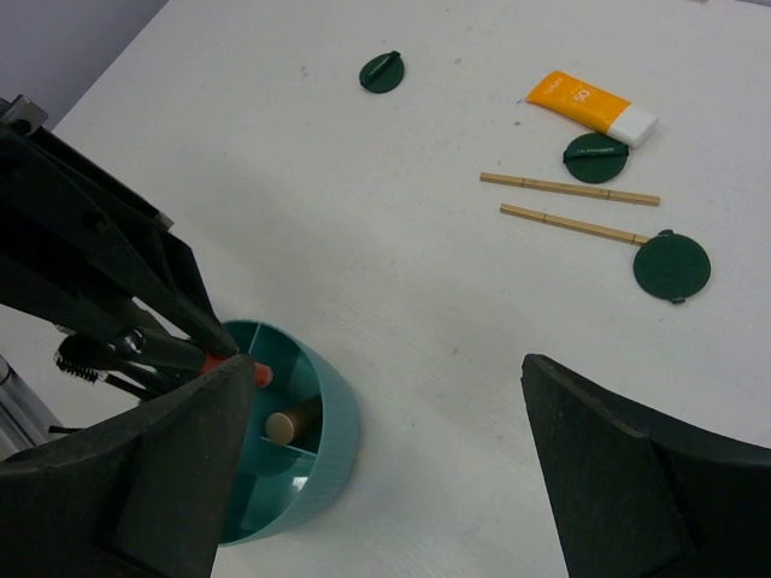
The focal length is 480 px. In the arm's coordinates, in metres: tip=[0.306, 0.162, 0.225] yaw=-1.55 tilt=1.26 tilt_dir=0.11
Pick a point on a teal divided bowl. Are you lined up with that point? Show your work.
Teal divided bowl: pixel (284, 484)
Spot straight below the gripper: (468, 443)
Error right in the image ≈ -0.140 m
Error up in the image ≈ -0.028 m
Image right, in the arm's axes = (cos(yaw), sin(yaw)) = (cos(-1.55), sin(-1.55)) = (0.021, -1.000)
Image up, in the arm's axes = (-sin(yaw), cos(yaw)) = (1.000, 0.021)
Move = error right × image right + error up × image up = -0.140 × (0.021, -1.000) + (-0.028) × (1.000, 0.021) = (-0.031, 0.139) m
New position = tip + move = (0.306, 0.162) + (-0.031, 0.139) = (0.275, 0.301) m
Distance to move = √((-0.031)² + 0.139²) = 0.142 m
Lined up (within 0.02 m)? 0.142 ≥ 0.02, so no
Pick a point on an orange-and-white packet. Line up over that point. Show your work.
Orange-and-white packet: pixel (584, 102)
Spot straight below the gripper: (468, 443)
Error right in the image ≈ 0.129 m
Error up in the image ≈ 0.289 m
Image right, in the arm's axes = (cos(yaw), sin(yaw)) = (cos(-1.55), sin(-1.55)) = (0.021, -1.000)
Image up, in the arm's axes = (-sin(yaw), cos(yaw)) = (1.000, 0.021)
Move = error right × image right + error up × image up = 0.129 × (0.021, -1.000) + 0.289 × (1.000, 0.021) = (0.292, -0.123) m
New position = tip + move = (0.306, 0.162) + (0.292, -0.123) = (0.598, 0.039) m
Distance to move = √(0.292² + (-0.123)²) = 0.317 m
Lined up already (within 0.02 m)? 0.317 ≥ 0.02, so no
